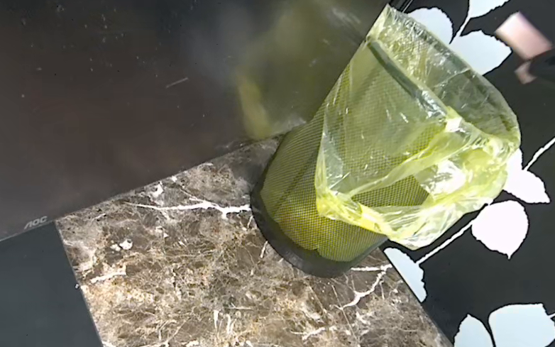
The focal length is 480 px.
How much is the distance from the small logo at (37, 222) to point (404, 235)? I get 15.5 inches.
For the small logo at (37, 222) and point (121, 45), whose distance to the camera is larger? The small logo at (37, 222) lies farther out.
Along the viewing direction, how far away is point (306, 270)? That's 26.0 inches.
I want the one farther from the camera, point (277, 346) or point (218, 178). I think point (218, 178).
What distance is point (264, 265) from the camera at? Point (264, 265) sits about 24.7 inches away.
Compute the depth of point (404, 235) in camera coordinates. I'd estimate 21.2 inches.
